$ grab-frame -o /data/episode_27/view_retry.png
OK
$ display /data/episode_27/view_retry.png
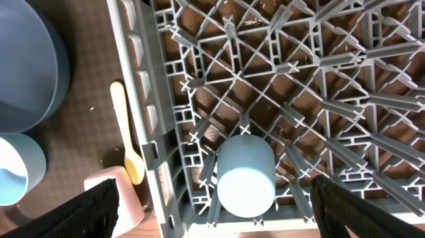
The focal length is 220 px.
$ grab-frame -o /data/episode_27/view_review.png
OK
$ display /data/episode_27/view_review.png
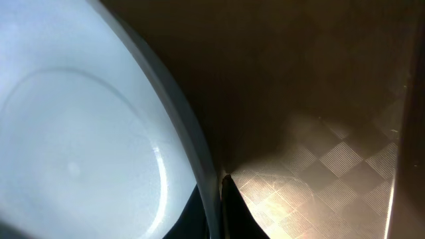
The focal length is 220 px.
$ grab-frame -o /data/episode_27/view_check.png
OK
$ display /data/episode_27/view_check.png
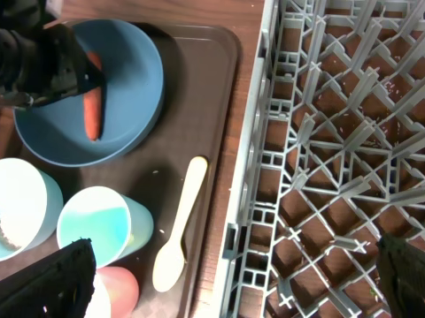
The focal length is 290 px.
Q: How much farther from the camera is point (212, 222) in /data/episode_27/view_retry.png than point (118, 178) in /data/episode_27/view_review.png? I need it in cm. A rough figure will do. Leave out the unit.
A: 13
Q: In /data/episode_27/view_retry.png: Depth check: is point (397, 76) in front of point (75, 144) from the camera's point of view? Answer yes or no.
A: Yes
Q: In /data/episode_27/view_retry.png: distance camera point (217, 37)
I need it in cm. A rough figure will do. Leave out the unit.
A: 28
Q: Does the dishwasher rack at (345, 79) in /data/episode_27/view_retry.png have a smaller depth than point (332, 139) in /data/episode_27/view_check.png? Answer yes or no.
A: Yes
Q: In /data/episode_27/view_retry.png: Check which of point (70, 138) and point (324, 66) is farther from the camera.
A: point (70, 138)
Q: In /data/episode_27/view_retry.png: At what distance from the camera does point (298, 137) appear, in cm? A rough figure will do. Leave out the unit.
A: 28
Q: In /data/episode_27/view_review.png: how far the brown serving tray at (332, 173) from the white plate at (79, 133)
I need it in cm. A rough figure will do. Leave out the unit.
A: 13
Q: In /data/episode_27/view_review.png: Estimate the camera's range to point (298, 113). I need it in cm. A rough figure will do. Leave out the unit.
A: 9
